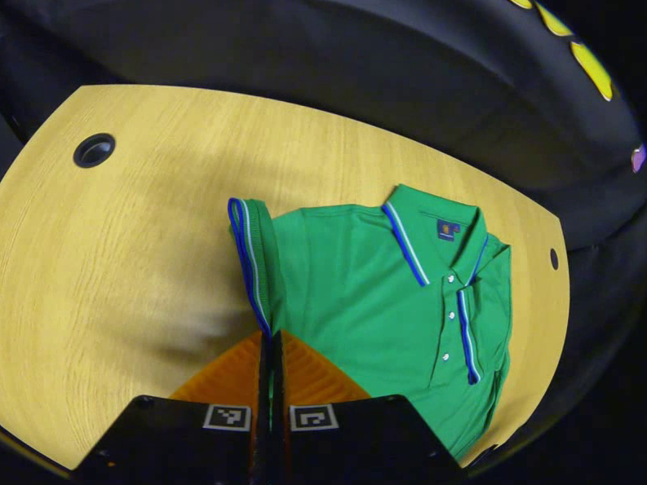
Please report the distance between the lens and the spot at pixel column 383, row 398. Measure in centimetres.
approximately 7.6 cm
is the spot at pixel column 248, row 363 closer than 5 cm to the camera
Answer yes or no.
no
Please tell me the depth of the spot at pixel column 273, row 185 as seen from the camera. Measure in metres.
approximately 0.236 m
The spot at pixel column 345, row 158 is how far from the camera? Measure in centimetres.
approximately 27.9 cm
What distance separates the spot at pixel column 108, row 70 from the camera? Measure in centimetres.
approximately 18.1 cm
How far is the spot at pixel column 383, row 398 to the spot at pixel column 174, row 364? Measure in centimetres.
approximately 15.8 cm
